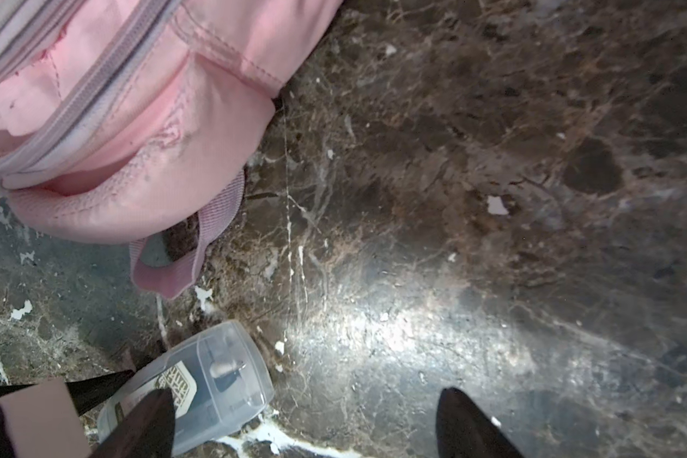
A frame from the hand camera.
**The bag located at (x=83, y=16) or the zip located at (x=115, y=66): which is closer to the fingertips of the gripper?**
the zip

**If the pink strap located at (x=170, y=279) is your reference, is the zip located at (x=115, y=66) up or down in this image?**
up

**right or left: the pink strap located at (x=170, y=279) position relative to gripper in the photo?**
left

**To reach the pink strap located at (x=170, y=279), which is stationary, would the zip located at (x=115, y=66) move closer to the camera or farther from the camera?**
farther

